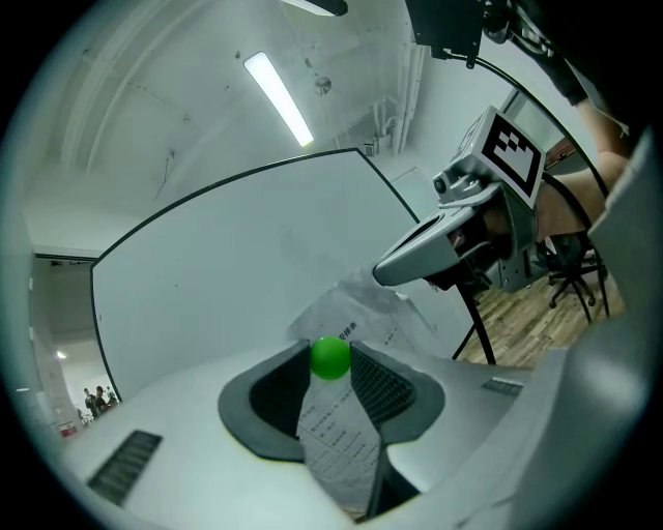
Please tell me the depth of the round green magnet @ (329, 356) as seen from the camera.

Approximately 10.8 cm.

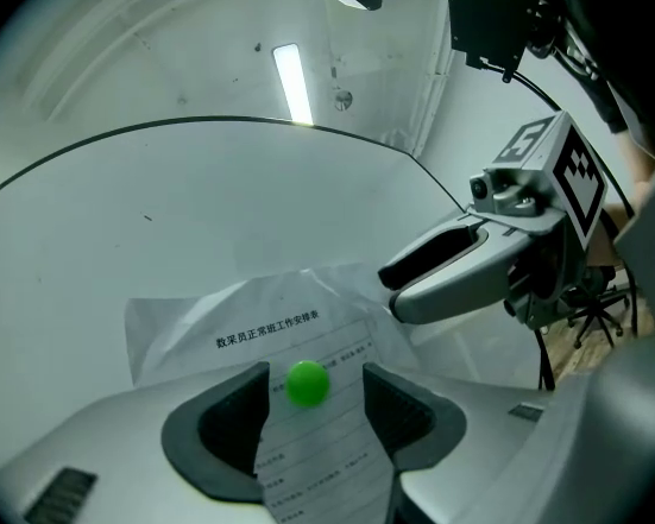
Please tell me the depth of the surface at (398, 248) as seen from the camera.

Approximately 23.3 cm.

